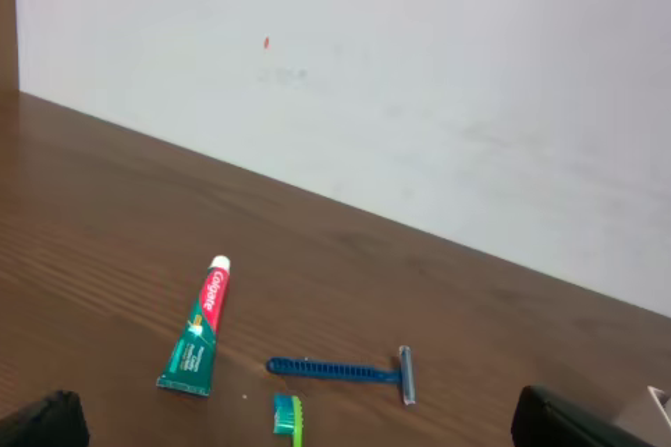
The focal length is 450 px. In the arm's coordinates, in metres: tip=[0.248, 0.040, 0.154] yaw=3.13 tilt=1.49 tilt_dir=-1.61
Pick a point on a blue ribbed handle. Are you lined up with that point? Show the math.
Blue ribbed handle: pixel (283, 366)
Spot straight below the gripper: below the image
Offset right in the image ≈ 0.042 m
Offset up in the image ≈ 0.175 m
Image right, in the arm's axes = (cos(yaw), sin(yaw)) = (cos(3.13), sin(3.13)) = (-1.000, 0.012)
Image up, in the arm's axes = (-sin(yaw), cos(yaw)) = (-0.012, -1.000)
Move = offset right * image right + offset up * image up = 0.042 * (-1.000, 0.012) + 0.175 * (-0.012, -1.000) = (-0.044, -0.174) m
Goal = tip + move = (0.248, 0.040) + (-0.044, -0.174) = (0.204, -0.134) m
Distance to move = sqrt((-0.044)^2 + (-0.174)^2) = 0.179 m
Lined up (within 0.02 m)? 0.179 >= 0.02, so no
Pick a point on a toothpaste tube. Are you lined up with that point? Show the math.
Toothpaste tube: pixel (184, 376)
Spot straight below the gripper: below the image
Offset right in the image ≈ -0.026 m
Offset up in the image ≈ 0.147 m
Image right, in the arm's axes = (cos(yaw), sin(yaw)) = (cos(3.13), sin(3.13)) = (-1.000, 0.012)
Image up, in the arm's axes = (-sin(yaw), cos(yaw)) = (-0.012, -1.000)
Move = offset right * image right + offset up * image up = -0.026 * (-1.000, 0.012) + 0.147 * (-0.012, -1.000) = (0.024, -0.147) m
Goal = tip + move = (0.248, 0.040) + (0.024, -0.147) = (0.272, -0.107) m
Distance to move = sqrt(0.024^2 + (-0.147)^2) = 0.149 m
Lined up (within 0.02 m)? 0.149 >= 0.02, so no
